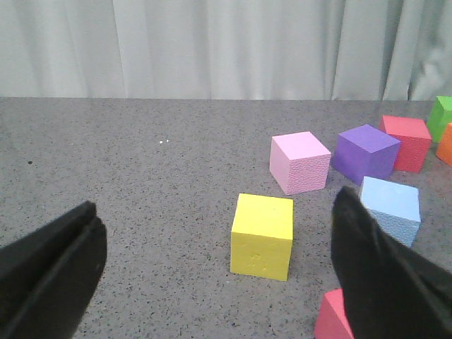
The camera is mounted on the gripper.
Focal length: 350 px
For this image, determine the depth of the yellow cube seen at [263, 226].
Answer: Somewhere near 344 mm.
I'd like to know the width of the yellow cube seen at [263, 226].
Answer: About 58 mm.
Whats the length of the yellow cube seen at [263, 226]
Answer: around 82 mm
